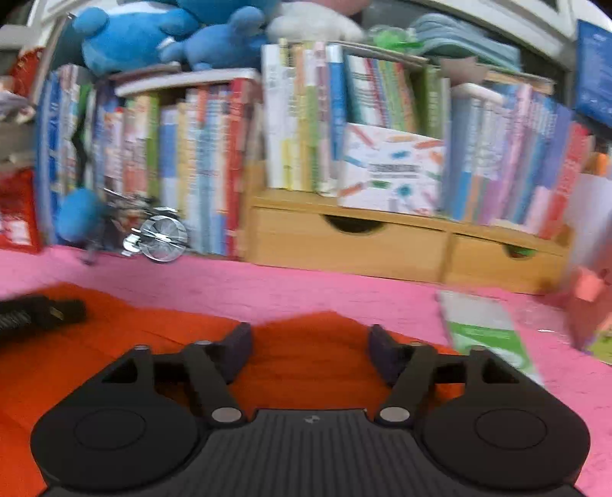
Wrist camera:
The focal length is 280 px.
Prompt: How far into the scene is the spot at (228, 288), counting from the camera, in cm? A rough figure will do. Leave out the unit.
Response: 30

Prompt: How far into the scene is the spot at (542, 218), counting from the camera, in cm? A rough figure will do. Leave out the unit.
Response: 34

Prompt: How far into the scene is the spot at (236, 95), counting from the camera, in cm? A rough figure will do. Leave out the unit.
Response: 27

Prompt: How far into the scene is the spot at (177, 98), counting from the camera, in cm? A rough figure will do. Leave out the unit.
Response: 30

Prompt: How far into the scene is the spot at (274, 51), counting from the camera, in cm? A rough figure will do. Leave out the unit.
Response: 30

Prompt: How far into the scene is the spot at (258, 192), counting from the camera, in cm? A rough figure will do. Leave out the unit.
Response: 34

